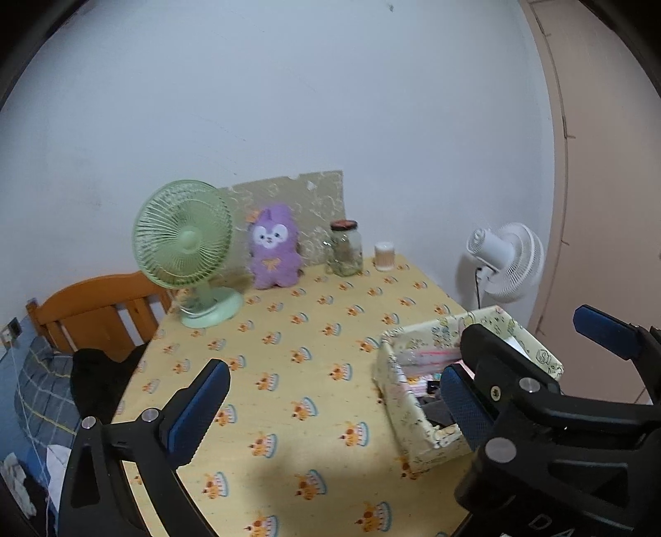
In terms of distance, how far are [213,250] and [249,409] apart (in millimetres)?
307

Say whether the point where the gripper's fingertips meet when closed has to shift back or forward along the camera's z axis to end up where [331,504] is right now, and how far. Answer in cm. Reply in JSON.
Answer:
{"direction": "forward", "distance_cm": 6.6}

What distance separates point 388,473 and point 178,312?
614 mm

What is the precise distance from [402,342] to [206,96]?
0.765 meters

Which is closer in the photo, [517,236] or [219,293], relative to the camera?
[219,293]

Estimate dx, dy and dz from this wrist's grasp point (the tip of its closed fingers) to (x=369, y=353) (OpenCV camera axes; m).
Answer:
(0.060, 0.074, 0.283)

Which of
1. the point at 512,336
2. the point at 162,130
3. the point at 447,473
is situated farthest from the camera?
the point at 162,130

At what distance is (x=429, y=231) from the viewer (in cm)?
81.2

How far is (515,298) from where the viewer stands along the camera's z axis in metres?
0.681

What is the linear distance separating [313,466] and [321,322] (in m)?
0.299

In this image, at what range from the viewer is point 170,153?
0.534 meters

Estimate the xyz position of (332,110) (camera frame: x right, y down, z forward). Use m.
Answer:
(-0.003, -0.501, 0.589)

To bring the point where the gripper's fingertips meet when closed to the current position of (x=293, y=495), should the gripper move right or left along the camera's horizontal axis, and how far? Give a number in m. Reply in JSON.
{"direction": "left", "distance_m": 0.044}

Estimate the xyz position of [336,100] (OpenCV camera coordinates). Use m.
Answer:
(0.007, -0.534, 0.576)

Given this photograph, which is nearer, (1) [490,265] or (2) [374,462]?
(2) [374,462]

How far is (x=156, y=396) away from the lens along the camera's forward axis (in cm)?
33.4

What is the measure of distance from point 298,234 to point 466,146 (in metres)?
0.664

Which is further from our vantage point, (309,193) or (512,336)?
(309,193)

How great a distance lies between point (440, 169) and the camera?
72.5cm

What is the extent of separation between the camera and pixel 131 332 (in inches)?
28.12

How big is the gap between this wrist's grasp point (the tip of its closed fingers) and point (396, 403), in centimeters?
15.9

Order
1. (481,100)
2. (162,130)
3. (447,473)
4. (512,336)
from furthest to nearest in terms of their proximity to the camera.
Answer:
(481,100) > (162,130) > (512,336) > (447,473)

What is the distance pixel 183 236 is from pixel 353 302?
1.241ft

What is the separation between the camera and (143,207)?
338 mm

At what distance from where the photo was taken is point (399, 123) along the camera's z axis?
637 millimetres

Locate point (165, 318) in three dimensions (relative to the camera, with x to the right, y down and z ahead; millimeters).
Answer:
(-444, 78, 565)

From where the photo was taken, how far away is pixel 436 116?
64.0cm
